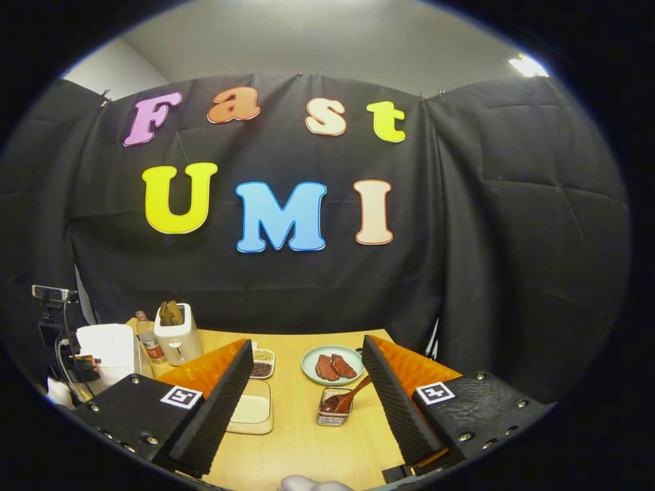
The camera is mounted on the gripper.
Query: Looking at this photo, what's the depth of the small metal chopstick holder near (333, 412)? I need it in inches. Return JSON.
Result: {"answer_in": 13.7}
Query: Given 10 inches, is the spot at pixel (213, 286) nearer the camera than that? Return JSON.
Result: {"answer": false}
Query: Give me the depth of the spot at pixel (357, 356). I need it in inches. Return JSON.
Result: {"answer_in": 24.4}
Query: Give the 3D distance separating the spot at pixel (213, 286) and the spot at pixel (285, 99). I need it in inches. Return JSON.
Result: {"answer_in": 37.2}
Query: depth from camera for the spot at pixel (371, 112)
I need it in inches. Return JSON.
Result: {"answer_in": 33.7}
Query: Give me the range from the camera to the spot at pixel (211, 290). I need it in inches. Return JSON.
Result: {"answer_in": 30.0}
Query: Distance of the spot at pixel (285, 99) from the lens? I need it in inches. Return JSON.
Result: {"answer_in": 29.2}
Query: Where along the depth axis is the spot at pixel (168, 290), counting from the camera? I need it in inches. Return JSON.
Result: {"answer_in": 27.9}
